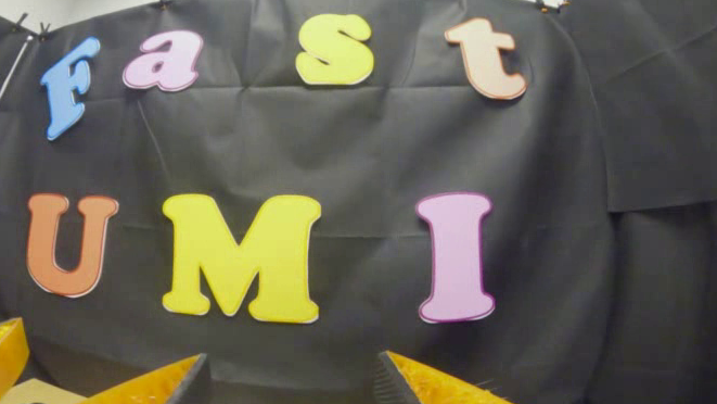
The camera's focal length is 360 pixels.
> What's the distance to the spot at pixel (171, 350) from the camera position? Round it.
roughly 24 inches
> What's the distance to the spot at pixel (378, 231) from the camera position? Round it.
roughly 28 inches
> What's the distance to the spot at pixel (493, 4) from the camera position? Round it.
roughly 32 inches
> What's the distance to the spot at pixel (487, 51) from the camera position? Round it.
roughly 30 inches
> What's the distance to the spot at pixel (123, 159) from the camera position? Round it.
roughly 28 inches
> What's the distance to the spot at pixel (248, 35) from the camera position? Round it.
roughly 31 inches
